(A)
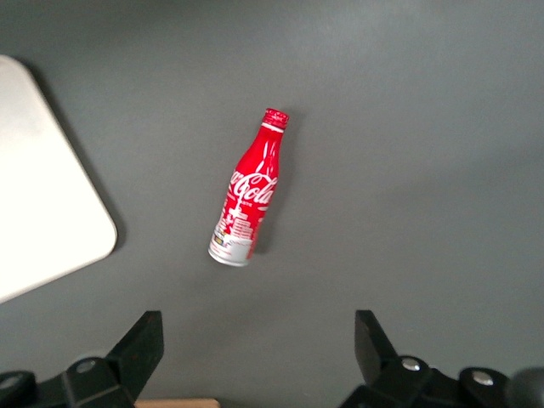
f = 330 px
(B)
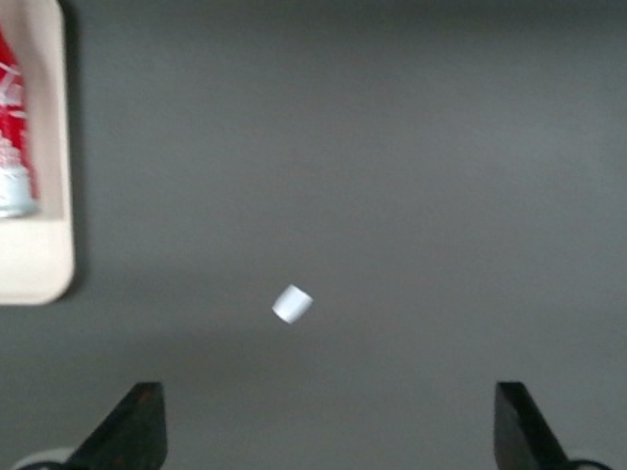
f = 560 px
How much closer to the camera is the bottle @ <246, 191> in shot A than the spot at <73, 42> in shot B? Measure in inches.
4.1 inches
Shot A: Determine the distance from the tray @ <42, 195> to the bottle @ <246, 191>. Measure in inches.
10.8 inches
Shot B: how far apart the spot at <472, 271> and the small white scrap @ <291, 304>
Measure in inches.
6.2 inches
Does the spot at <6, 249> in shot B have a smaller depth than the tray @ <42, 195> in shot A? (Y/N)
N
